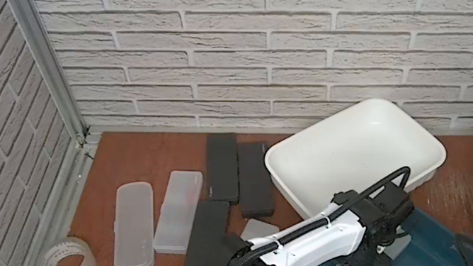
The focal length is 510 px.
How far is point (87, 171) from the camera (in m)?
1.16
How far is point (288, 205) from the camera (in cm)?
108.0
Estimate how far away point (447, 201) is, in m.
1.11
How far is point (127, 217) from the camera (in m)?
1.07
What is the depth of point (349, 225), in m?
0.70
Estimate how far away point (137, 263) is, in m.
0.99
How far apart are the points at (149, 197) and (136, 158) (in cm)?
14.3
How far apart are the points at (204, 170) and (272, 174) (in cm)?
16.7
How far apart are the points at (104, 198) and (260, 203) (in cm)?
33.5
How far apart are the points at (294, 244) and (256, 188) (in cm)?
47.5
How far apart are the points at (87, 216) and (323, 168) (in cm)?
51.9
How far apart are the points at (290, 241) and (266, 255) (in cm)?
4.6
